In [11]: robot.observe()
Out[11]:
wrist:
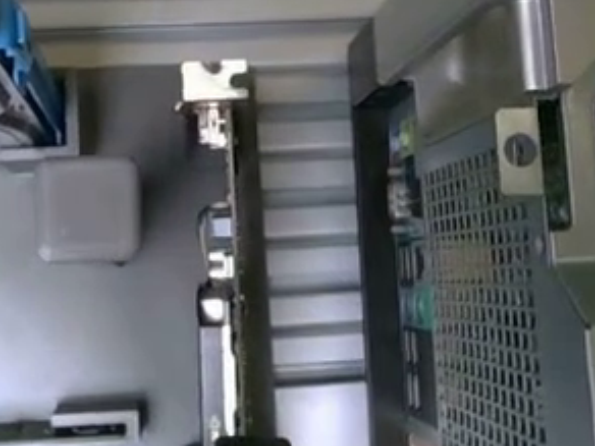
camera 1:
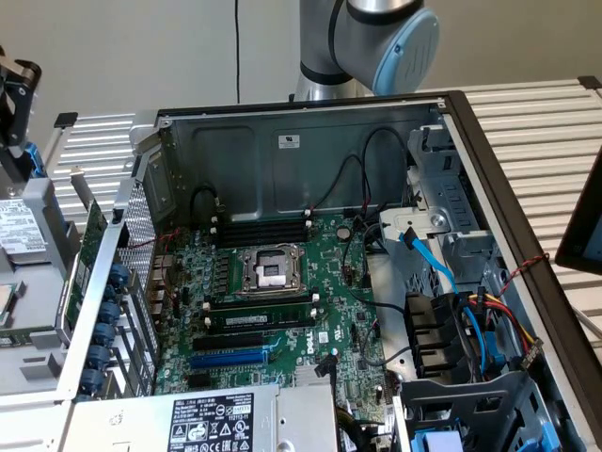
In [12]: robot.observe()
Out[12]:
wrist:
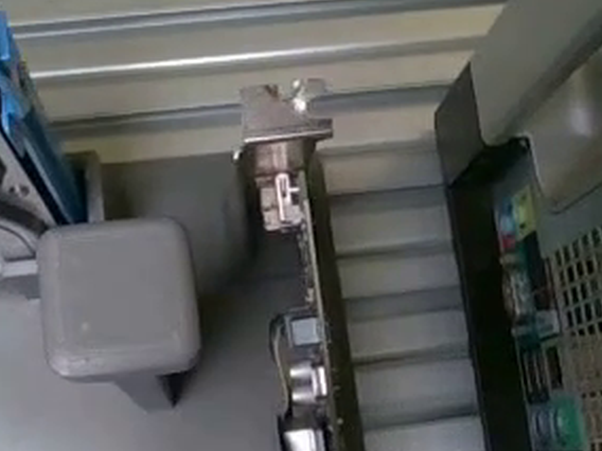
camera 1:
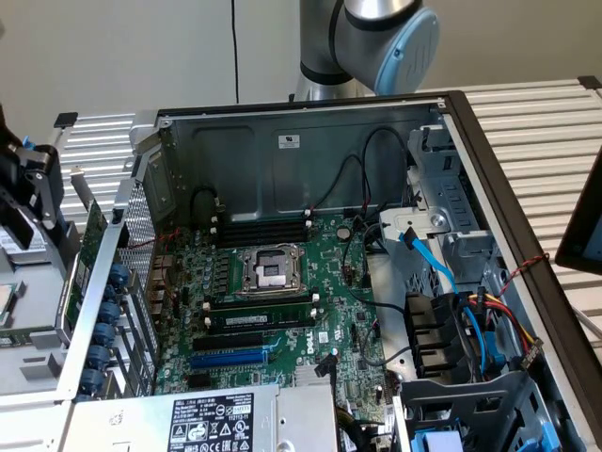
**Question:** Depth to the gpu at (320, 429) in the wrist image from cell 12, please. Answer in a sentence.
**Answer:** The depth of the gpu at (320, 429) in the wrist image from cell 12 is 210 millimetres.

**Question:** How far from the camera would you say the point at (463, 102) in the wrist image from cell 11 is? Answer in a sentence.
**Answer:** The camera is separated from the point at (463, 102) in the wrist image from cell 11 by 274 millimetres.

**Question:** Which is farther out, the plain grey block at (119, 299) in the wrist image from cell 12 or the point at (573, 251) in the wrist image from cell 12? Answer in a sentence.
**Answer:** Measured from the camera, the farther of the plain grey block at (119, 299) in the wrist image from cell 12 and the point at (573, 251) in the wrist image from cell 12 is the point at (573, 251) in the wrist image from cell 12.

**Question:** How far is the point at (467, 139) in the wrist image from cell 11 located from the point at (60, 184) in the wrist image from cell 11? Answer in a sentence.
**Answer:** The estimated distance from the point at (60, 184) in the wrist image from cell 11 to the point at (467, 139) in the wrist image from cell 11 is 137 millimetres.

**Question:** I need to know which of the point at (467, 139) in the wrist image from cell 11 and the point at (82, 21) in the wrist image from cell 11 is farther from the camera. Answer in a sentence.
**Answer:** Between the point at (467, 139) in the wrist image from cell 11 and the point at (82, 21) in the wrist image from cell 11, the more distant from the lens is the point at (82, 21) in the wrist image from cell 11.

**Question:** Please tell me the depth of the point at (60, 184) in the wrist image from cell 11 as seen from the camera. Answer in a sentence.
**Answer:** The range from the camera to the point at (60, 184) in the wrist image from cell 11 is 211 millimetres.

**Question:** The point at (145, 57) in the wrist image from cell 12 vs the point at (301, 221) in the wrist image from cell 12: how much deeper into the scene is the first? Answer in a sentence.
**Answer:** The depth of the point at (145, 57) in the wrist image from cell 12 exceeds that of the point at (301, 221) in the wrist image from cell 12 by 108 millimetres.

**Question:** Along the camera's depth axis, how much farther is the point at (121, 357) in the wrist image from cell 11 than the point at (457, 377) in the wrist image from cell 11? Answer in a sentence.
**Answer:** The depth gap between the point at (457, 377) in the wrist image from cell 11 and the farther point at (121, 357) in the wrist image from cell 11 is 48 millimetres.

